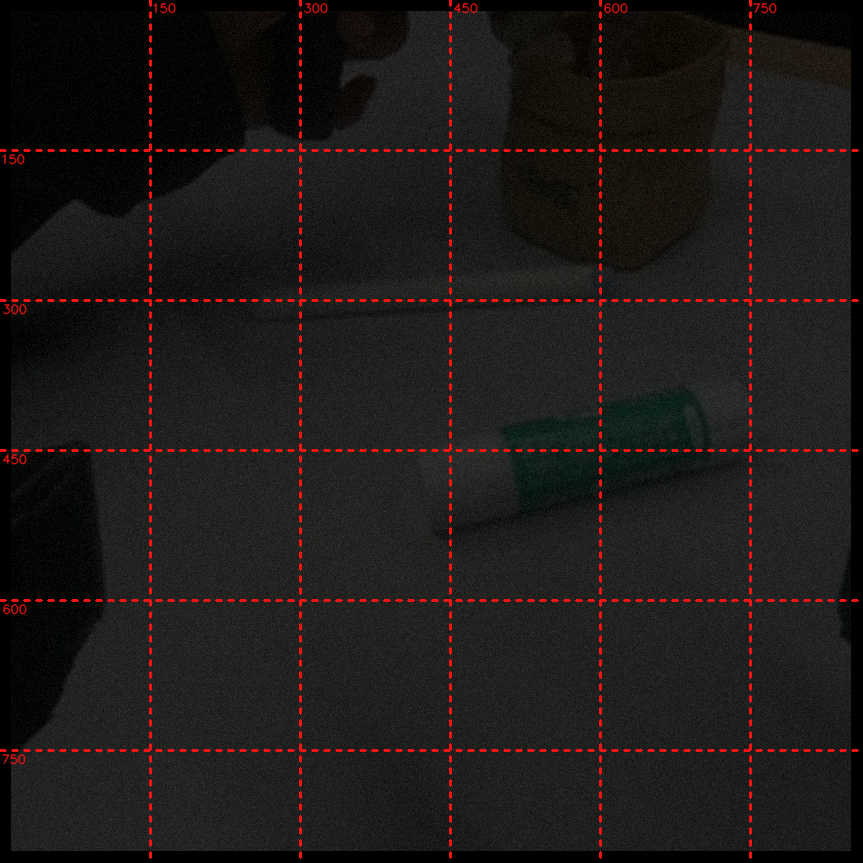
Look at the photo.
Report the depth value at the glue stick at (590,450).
about 211mm

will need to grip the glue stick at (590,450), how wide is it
about 24mm

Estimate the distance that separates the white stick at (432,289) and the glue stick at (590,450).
about 113mm

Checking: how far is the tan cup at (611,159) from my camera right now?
about 273mm

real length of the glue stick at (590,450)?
about 95mm

